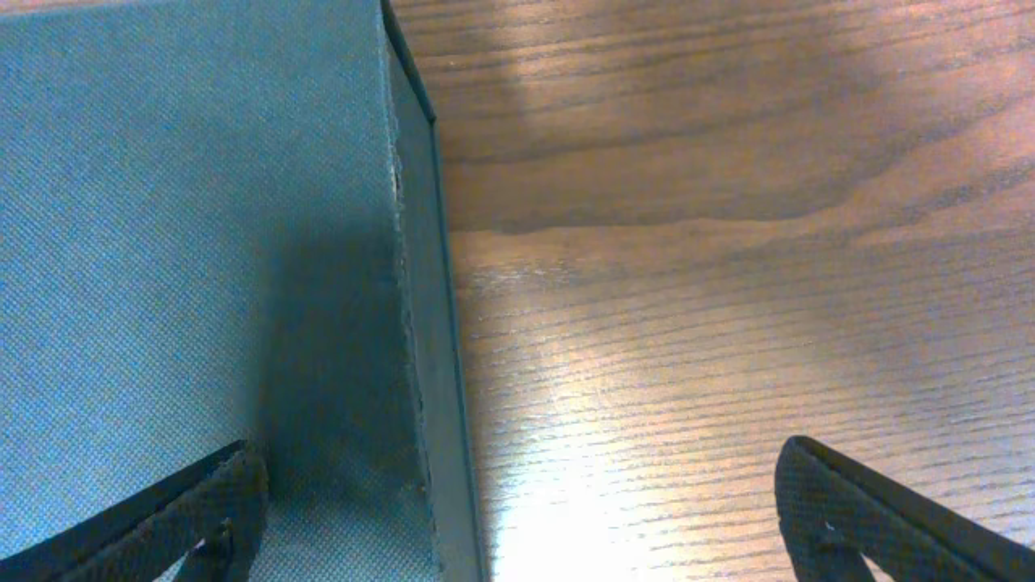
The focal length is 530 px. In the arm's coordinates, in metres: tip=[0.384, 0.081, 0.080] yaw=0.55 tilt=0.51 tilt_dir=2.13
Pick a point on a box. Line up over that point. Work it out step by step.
Box: at (228, 293)
Where the gripper would land: (514, 407)
Gap right in the image ≈ -0.065 m
Gap up in the image ≈ 0.035 m
Image right, in the arm's axes = (cos(yaw), sin(yaw)) = (cos(0.55), sin(0.55)) = (0.853, 0.523)
Image up, in the arm's axes = (-sin(yaw), cos(yaw)) = (-0.523, 0.853)
Move = gap right × image right + gap up × image up = -0.065 × (0.853, 0.523) + 0.035 × (-0.523, 0.853) = (-0.074, -0.004) m
Goal = tip + move = (0.384, 0.081) + (-0.074, -0.004) = (0.310, 0.077) m
Distance to move = √((-0.074)² + (-0.004)²) = 0.074 m
Lined up before moving (within 0.02 m)? 0.074 ≥ 0.02, so no
